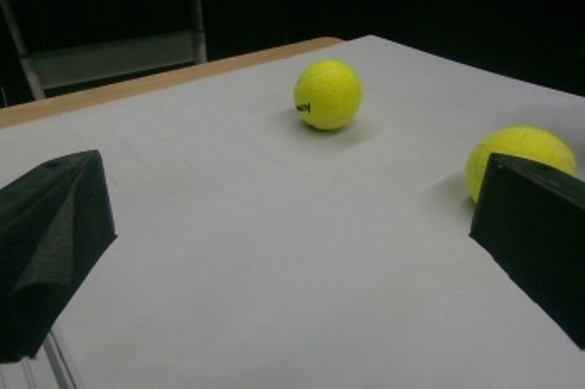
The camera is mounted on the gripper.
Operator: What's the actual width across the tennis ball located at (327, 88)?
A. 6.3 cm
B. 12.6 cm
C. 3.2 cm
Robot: A. 6.3 cm
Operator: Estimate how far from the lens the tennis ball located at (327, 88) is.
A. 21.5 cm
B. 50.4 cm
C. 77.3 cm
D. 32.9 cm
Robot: D. 32.9 cm
